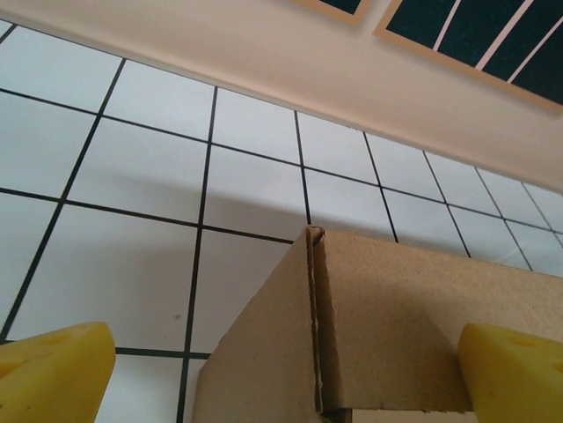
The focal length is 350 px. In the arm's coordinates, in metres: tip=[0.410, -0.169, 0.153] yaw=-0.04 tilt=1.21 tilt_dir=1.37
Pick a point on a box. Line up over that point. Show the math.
Box: at (353, 326)
Where the gripper would land: (214, 402)
Offset right in the image ~ 0.014 m
Offset up in the image ~ 0.001 m
Image right, in the arm's axes = (cos(yaw), sin(yaw)) = (cos(-0.04), sin(-0.04)) = (0.999, -0.040)
Image up, in the arm's axes = (-sin(yaw), cos(yaw)) = (0.040, 0.999)
Move = offset right * image right + offset up * image up = 0.014 * (0.999, -0.040) + 0.001 * (0.040, 0.999) = (0.014, 0.000) m
Goal = tip + move = (0.410, -0.169) + (0.014, 0.000) = (0.424, -0.169) m
Distance to move = sqrt(0.014**2 + 0.000**2) = 0.014 m
Lined up before the move (within 0.02 m)? 0.014 < 0.02, so yes
